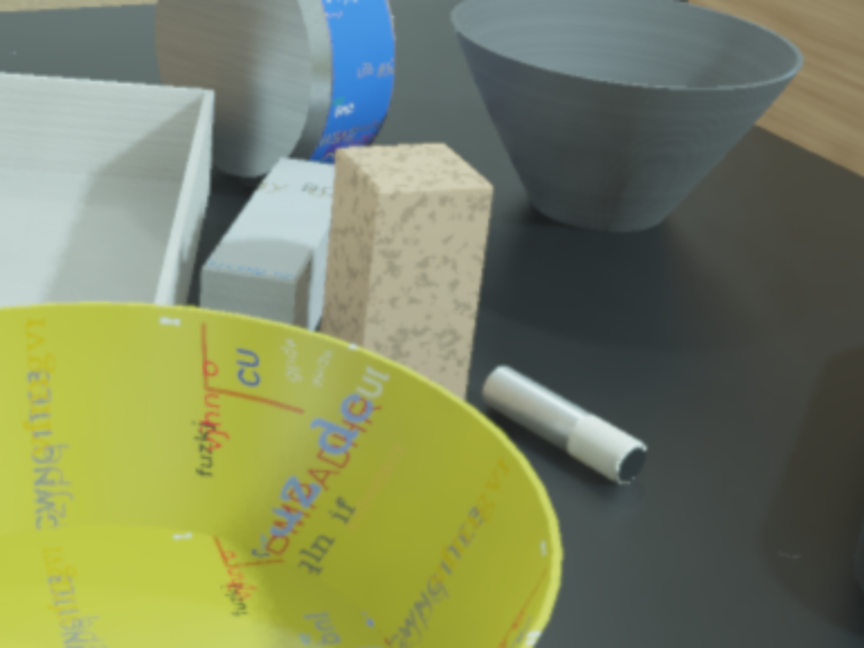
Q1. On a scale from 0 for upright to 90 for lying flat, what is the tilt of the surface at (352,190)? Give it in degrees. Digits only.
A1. 0

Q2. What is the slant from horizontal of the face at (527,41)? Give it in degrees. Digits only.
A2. 61

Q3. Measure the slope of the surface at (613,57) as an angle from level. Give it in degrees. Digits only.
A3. 61

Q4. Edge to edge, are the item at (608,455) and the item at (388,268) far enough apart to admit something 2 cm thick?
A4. No

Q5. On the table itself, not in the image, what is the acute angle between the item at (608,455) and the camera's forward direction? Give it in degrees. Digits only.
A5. 46

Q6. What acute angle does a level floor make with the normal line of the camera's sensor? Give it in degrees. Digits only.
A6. 25

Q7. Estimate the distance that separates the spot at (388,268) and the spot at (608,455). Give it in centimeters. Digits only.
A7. 7

